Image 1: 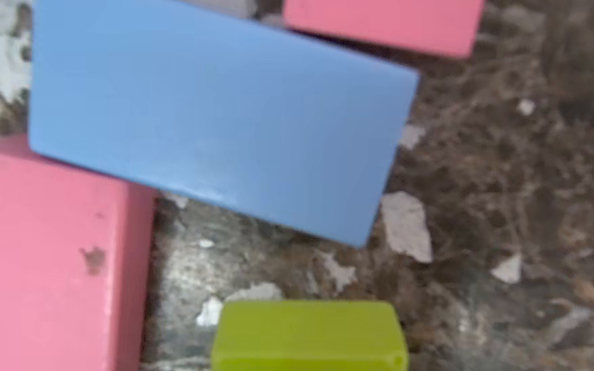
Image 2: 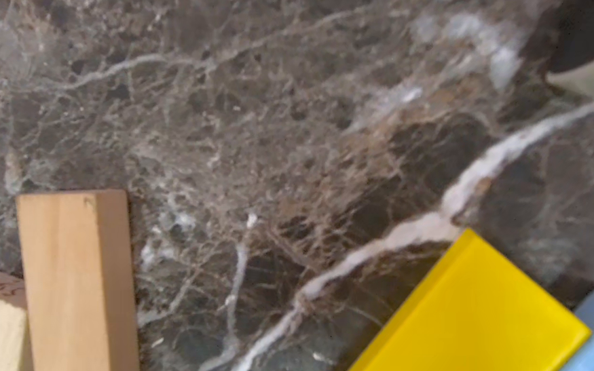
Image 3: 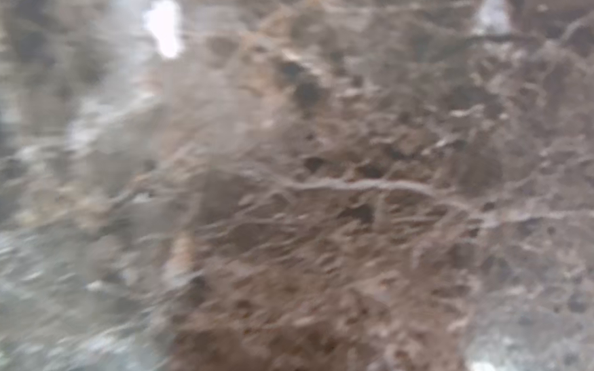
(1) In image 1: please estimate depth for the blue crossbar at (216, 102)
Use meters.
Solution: 0.074 m.
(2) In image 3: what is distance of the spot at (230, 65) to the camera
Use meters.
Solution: 0.100 m.
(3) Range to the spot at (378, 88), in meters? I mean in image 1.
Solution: 0.071 m.
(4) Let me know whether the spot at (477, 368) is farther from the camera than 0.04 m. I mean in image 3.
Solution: Yes.
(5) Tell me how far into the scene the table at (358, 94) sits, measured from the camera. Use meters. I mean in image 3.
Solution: 0.098 m.
